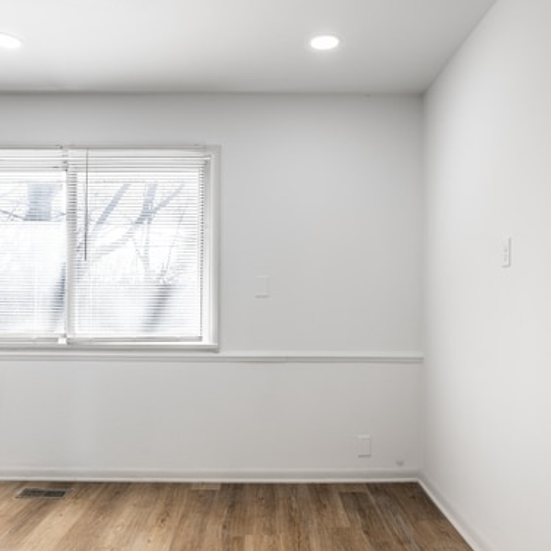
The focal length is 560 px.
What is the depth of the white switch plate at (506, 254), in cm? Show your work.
Edge pixels: (508, 237), (506, 268)
True size: about 13.2 cm
Size in pixels = sqrt((508 - 506)^2 + (268 - 237)^2) = 31 px
Distance = focal length * true size / size in pixels = 560 * 13.2 / 31 = 238.5 cm
